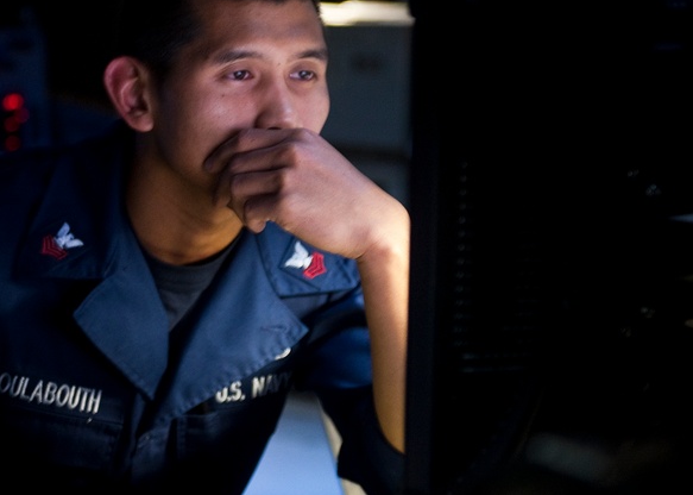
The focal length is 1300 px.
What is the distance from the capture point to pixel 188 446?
1508 mm

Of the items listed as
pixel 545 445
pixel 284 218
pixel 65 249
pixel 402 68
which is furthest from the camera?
pixel 402 68

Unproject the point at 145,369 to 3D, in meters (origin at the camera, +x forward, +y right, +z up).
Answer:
(1.46, -0.22, -0.14)

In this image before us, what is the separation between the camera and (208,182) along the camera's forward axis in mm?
1411

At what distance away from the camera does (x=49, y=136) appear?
3.22 meters

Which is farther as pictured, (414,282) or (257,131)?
(257,131)

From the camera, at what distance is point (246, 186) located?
1284 millimetres

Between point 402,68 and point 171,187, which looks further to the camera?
point 402,68

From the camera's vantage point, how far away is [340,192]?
1246 mm

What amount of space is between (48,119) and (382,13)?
0.99 meters

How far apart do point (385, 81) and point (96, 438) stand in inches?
79.5

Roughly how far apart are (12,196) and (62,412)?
0.83 ft

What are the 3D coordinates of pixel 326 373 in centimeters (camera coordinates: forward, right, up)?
(157, -2, -15)

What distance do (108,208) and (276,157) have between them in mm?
295

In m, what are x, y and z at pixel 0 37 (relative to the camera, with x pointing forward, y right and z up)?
(3.06, -0.81, 0.49)

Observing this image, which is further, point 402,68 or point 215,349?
point 402,68

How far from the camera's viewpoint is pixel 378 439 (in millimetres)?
1401

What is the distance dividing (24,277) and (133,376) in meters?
0.16

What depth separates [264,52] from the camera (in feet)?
4.58

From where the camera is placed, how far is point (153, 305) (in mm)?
1464

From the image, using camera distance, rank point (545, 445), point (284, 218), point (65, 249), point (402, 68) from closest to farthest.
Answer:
point (545, 445)
point (284, 218)
point (65, 249)
point (402, 68)

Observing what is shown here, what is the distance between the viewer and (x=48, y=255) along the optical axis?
146cm

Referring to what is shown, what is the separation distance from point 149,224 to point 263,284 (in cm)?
15
